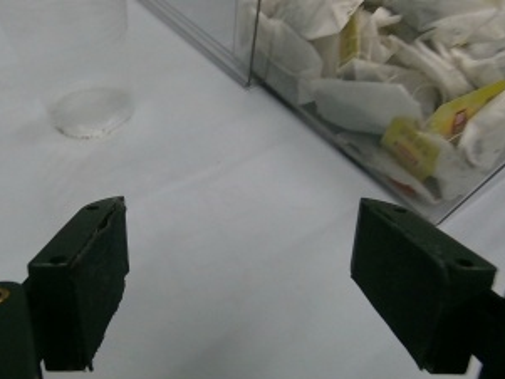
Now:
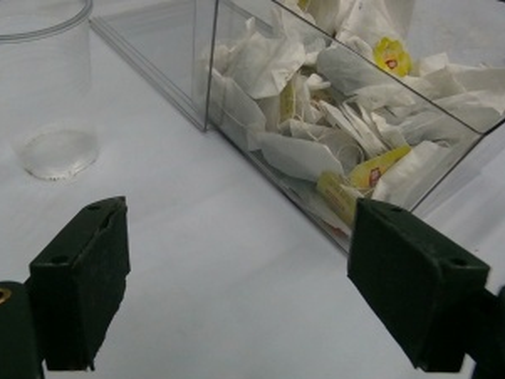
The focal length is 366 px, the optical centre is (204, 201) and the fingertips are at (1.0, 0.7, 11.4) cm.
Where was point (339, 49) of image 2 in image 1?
out of view
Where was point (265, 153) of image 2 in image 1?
[320, 104]
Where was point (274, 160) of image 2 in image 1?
[330, 111]
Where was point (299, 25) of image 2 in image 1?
out of view
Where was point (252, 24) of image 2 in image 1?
out of view
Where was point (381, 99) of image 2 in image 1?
[465, 32]
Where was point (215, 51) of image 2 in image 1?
out of view
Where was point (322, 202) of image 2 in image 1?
[389, 157]
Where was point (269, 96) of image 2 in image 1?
[328, 35]
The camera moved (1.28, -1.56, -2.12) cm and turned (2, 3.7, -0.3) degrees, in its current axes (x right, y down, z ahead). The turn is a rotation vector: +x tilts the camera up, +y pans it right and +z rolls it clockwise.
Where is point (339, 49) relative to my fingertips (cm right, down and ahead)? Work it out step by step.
Same point in image 1: out of view, so can't triangulate
Depth: about 20.6 cm
Right of the camera: about 7.7 cm
Down from the camera: about -8.7 cm
From the fingertips = (right, down, depth) - fingertips = (7.7, -8.7, 20.6) - (1.0, 0.7, 11.4) = (6.7, -9.4, 9.2) cm
Would closing now pinch that exact spot? no
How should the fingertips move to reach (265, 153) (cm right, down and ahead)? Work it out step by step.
Same point in image 1: (320, 104)
Lens distortion: small
Corrected for the turn = (320, 104) rotated by (-2, -3.7, 0.3) degrees = (294, 120)
Disparity in y = 120 - 153 = -33 px
Pixels from centre = 120 - 201 = -81 px
Depth = (focal length * move down - pixels from centre * move ahead) / disparity = (366 * (-1.56) - (-81) * (-2.12)) / (-33) = (-570.96 - 171.72) / (-33) = -742.68 / (-33) = 22.5 cm
Right of the camera = (x - centre x) * depth / focal length = (265 - 204) * 22.5 / 366 = 3.8 cm
Down from the camera = (y - centre y) * depth / focal length = (153 - 201) * 22.5 / 366 = -3.0 cm
From the fingertips = (right, down, depth) - fingertips = (3.8, -3.0, 22.5) - (1.0, 0.7, 11.4) = (2.8, -3.7, 11.1) cm
Would closing now pinch that exact spot? no
